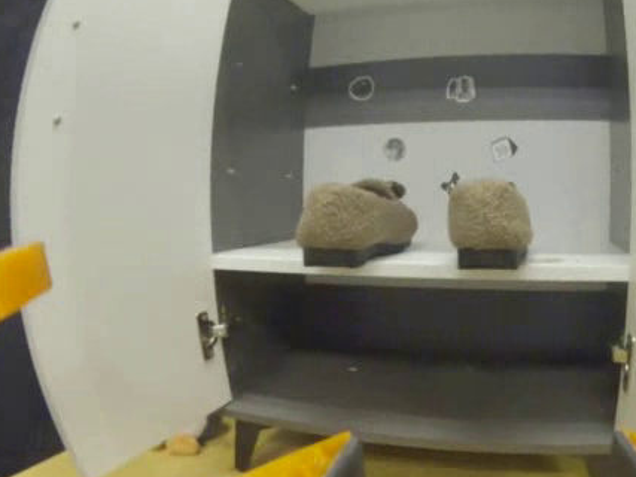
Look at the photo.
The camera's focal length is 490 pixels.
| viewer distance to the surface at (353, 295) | 0.740 m |
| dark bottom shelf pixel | (422, 422) |
